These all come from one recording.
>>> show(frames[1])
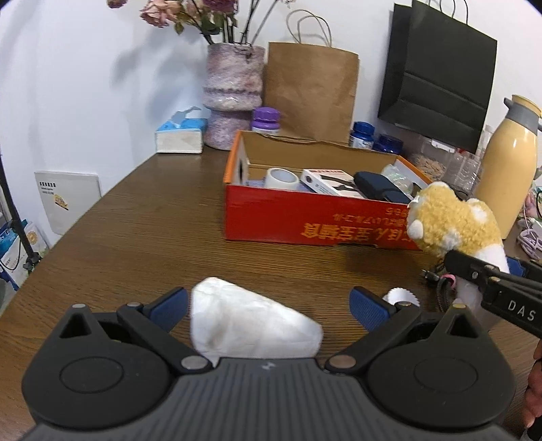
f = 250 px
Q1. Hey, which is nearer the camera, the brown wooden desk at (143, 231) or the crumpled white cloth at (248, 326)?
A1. The crumpled white cloth

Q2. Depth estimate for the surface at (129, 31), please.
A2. 462 mm

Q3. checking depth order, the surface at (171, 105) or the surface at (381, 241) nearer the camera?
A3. The surface at (381, 241)

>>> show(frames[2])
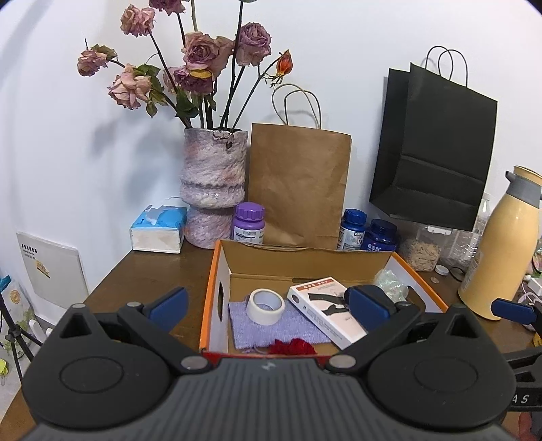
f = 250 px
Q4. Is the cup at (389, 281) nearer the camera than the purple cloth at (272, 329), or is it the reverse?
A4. The purple cloth

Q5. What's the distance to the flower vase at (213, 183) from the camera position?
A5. 445 mm

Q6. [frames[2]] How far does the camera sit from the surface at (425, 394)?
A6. 40 mm

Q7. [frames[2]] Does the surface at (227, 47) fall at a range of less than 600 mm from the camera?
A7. Yep

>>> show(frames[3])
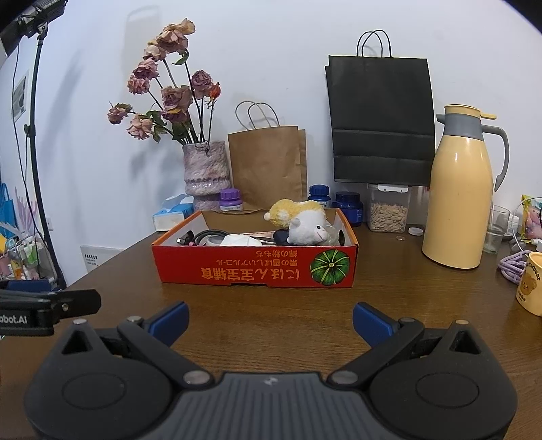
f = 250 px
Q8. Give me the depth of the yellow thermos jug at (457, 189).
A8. 353 mm

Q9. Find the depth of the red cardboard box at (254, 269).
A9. 374 mm

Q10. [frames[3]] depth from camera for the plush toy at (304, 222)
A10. 391 mm

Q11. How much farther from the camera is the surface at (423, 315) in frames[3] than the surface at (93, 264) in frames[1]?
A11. 65 mm

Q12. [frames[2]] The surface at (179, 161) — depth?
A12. 561 mm

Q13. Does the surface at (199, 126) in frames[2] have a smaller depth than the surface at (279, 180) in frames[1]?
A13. Nope

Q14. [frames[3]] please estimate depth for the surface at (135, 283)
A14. 411 mm

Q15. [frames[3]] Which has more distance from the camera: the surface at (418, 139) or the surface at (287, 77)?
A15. The surface at (287, 77)

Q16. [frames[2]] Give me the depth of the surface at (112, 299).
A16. 323 mm

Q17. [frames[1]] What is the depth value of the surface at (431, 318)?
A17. 80 mm

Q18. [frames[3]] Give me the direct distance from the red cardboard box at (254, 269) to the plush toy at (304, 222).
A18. 106 mm

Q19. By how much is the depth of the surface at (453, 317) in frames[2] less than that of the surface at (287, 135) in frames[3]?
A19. 534 mm

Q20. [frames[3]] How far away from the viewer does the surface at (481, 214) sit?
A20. 343 mm

